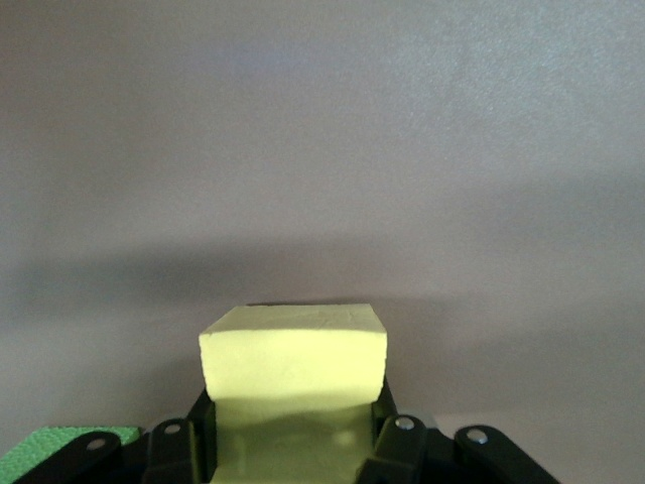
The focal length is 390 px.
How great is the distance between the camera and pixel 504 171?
166mm

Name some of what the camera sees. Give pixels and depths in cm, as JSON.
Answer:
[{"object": "yellow block", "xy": [294, 388], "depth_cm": 12.4}]

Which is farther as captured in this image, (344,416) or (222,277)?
(222,277)

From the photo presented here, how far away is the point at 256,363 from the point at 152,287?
97 mm

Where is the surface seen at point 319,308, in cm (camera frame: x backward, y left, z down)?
(-17.1, 0.2, 2.8)

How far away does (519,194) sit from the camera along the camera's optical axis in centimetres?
16.7

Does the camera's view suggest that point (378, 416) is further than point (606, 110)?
No

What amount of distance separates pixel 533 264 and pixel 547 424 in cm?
7.9

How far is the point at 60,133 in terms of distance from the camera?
0.602 ft

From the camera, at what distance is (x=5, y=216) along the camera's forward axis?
194 mm

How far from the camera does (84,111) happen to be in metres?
0.180

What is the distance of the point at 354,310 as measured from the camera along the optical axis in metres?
0.165

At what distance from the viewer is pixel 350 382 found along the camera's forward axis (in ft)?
0.406

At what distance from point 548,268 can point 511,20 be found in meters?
0.105

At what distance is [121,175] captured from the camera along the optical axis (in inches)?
7.25

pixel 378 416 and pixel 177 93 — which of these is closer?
pixel 378 416

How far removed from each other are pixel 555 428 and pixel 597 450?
0.022 meters

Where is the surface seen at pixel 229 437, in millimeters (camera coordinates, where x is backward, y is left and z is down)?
(-127, 31, 63)
